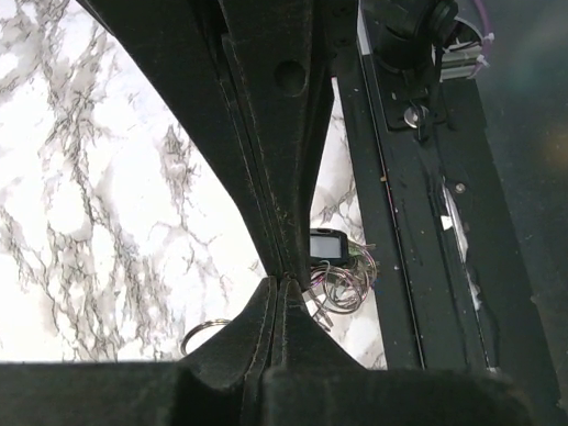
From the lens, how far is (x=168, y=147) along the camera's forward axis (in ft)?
1.711

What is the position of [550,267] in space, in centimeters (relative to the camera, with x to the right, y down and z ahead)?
(28.1, 5.7, 43.8)

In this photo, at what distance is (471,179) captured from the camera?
476mm

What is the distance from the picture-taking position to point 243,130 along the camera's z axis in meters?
0.117

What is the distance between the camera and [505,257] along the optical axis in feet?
1.461

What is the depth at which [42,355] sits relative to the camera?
0.452m

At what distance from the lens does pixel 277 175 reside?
0.406 feet

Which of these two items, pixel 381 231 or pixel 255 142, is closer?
pixel 255 142

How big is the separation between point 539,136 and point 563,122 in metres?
0.034

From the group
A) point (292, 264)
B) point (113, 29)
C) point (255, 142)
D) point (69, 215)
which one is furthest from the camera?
point (69, 215)

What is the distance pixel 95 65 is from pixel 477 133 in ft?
1.585

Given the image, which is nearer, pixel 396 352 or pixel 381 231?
pixel 396 352

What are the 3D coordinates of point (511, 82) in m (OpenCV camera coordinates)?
(0.273, -0.156, 0.511)

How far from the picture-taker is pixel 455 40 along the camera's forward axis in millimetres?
526

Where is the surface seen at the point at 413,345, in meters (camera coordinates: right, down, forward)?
(0.132, 0.135, 0.428)

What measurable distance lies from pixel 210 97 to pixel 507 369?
0.425 meters

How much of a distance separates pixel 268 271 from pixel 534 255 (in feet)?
1.320

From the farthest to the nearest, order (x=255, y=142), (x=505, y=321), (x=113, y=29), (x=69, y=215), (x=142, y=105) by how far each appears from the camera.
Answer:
(x=142, y=105) → (x=69, y=215) → (x=505, y=321) → (x=255, y=142) → (x=113, y=29)

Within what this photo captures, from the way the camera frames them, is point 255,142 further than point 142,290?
No

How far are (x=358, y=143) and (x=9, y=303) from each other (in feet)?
1.414

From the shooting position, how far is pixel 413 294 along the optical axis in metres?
0.443

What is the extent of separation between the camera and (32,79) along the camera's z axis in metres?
0.569
